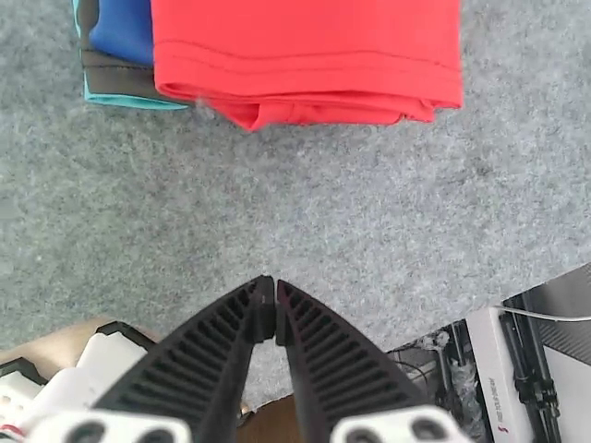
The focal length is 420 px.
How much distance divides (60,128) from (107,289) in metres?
0.091

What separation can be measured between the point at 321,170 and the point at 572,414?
1.035 m

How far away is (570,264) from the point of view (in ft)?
1.074

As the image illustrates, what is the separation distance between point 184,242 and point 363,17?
155 millimetres

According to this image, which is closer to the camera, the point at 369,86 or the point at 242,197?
the point at 369,86

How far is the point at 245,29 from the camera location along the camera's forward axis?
0.162 m

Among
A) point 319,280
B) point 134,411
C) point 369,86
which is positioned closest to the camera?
point 134,411

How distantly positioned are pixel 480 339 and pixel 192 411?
3.775 feet

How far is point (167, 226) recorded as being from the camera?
0.242 m

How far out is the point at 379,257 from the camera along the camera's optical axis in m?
0.283

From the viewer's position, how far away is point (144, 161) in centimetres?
23.4

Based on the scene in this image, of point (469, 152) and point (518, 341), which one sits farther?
point (518, 341)

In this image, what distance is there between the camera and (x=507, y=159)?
298 millimetres

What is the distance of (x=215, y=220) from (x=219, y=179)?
0.080ft

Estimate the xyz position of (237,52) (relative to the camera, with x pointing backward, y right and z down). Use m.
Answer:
(-0.161, -0.026, -0.066)

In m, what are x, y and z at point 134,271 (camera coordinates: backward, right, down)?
(-0.240, -0.098, 0.029)

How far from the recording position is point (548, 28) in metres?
0.290

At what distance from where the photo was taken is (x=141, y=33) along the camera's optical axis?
0.173 m

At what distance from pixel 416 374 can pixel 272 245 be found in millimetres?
1036

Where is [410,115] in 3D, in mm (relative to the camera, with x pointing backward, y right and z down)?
(-197, 50, -50)

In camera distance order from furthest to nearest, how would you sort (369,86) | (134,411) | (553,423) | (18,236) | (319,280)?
(553,423), (319,280), (18,236), (369,86), (134,411)

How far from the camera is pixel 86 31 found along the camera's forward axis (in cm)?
18.0
